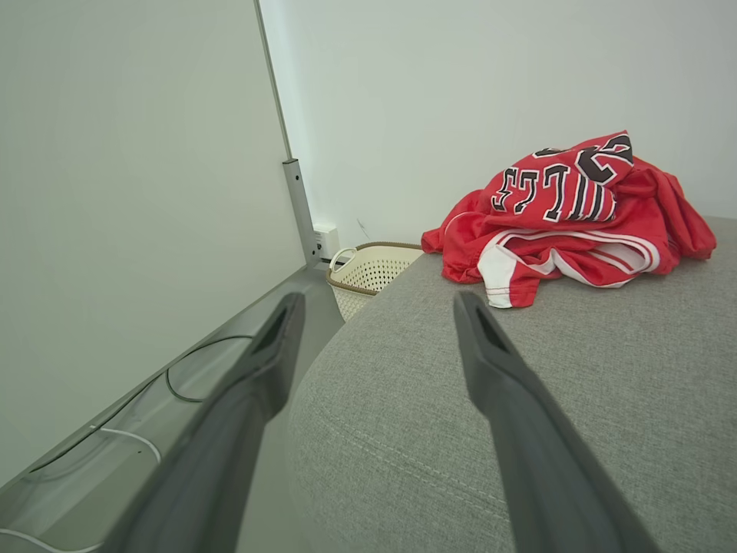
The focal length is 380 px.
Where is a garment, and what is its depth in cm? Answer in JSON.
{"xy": [584, 216], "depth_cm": 31.4}
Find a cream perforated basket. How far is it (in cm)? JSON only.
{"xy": [379, 259], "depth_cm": 96.1}
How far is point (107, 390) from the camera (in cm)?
65.5
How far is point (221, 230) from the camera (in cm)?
80.2
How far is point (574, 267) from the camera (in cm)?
32.1
